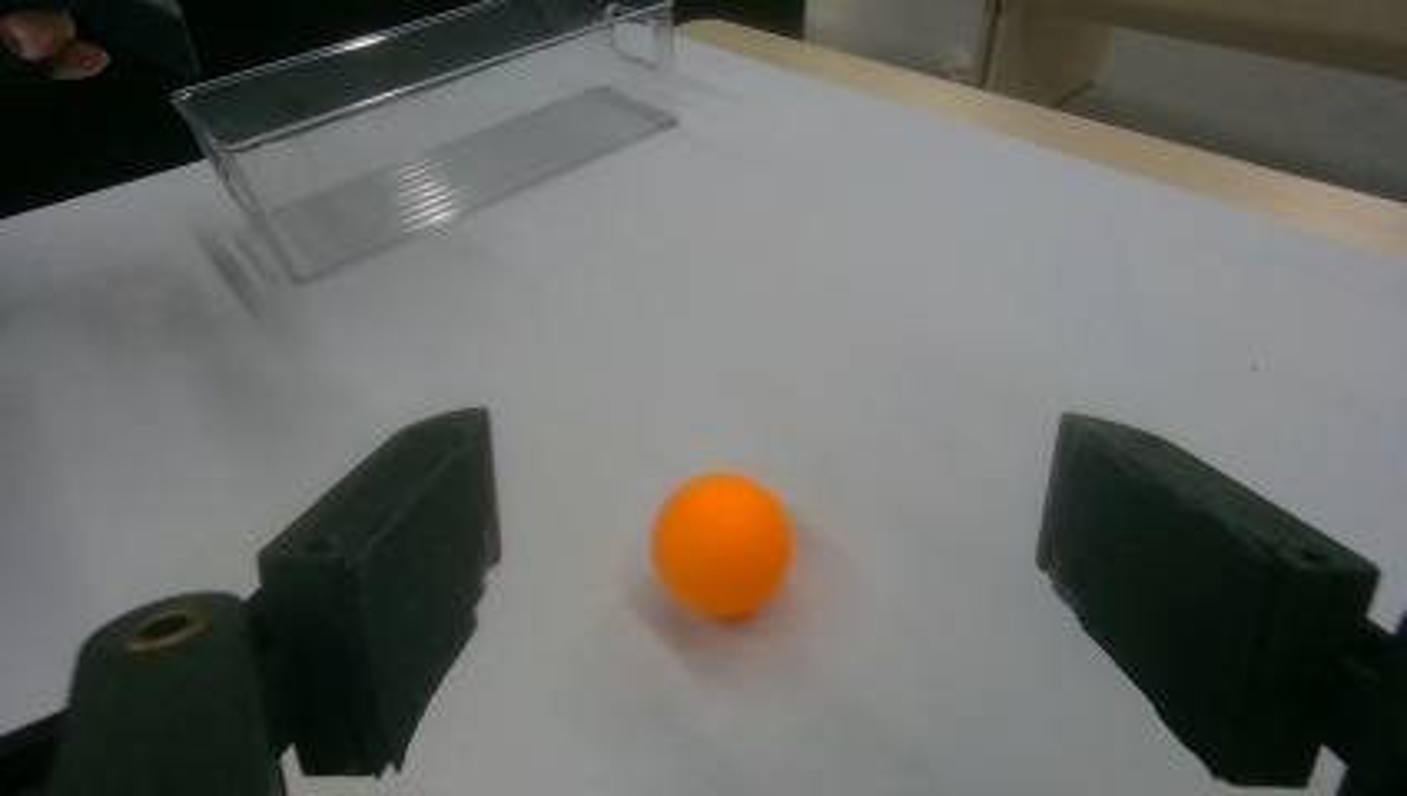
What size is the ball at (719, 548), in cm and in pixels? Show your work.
Actual size ~ 4.1 cm
Edge pixels: (688, 611), (755, 478)
Apparent size = sqrt((755 - 688)**2 + (611 - 478)**2) = 149 px
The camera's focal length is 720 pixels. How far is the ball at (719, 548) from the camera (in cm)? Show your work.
Distance from the camera = focal length * actual size / apparent size = 720 * 4.1 / 149 = 19.8 cm
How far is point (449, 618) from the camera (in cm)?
7.8
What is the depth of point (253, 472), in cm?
27.1
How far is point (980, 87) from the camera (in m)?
1.71
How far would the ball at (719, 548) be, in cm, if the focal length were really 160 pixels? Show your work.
Distance from the camera = focal length * actual size / apparent size = 160 * 4.1 / 149 = 4.4 cm
